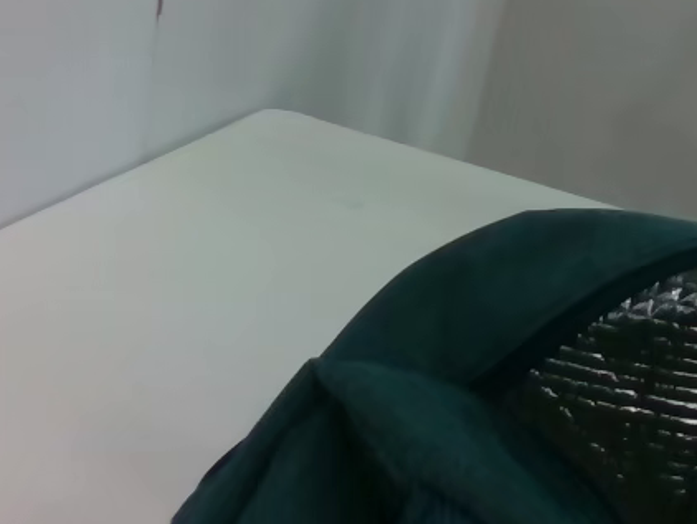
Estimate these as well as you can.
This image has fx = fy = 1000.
Q1. Could you estimate how far pixel (668, 113) is from the camera?
A1. 154.0 cm

Q2. Give me the depth of pixel (131, 204).
A2. 62.0 cm

Q3. I need the depth offset of pixel (611, 174) relative to pixel (194, 128), please.
A3. 88.0 cm

Q4. Please compare pixel (256, 250) and pixel (681, 37) and say which is nearer to the camera.
A4. Pixel (256, 250)

Q5. Tell me if pixel (103, 404) is nearer to the camera than 20 cm.
A5. No

Q6. Between pixel (103, 404) and pixel (611, 174), how far is it?
A6. 129.3 cm

